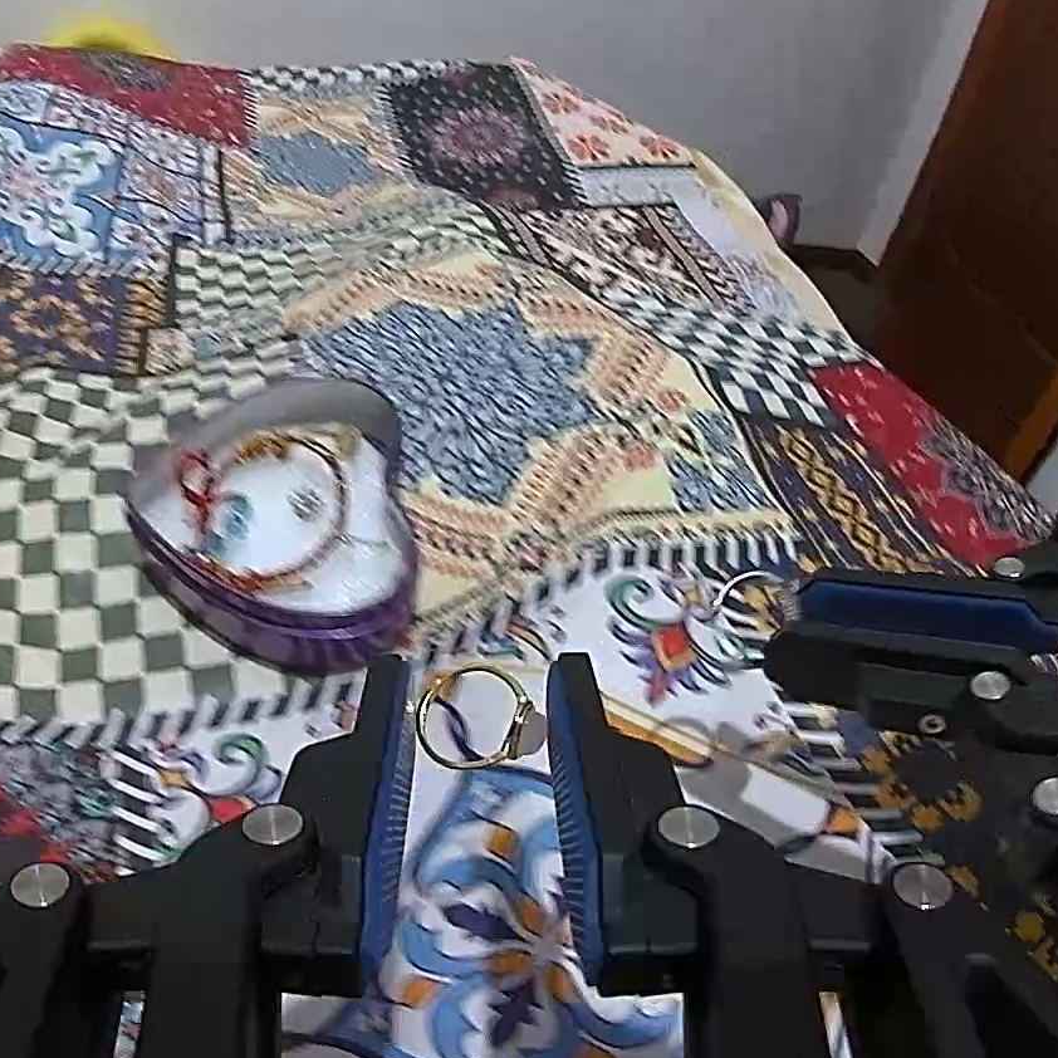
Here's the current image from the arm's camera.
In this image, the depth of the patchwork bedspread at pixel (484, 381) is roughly 33.3 cm.
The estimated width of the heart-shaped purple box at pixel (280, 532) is 8.6 cm.
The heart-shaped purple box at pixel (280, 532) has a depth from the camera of 24.6 cm.
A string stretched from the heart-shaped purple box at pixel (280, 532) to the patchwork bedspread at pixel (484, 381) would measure 12.5 cm.
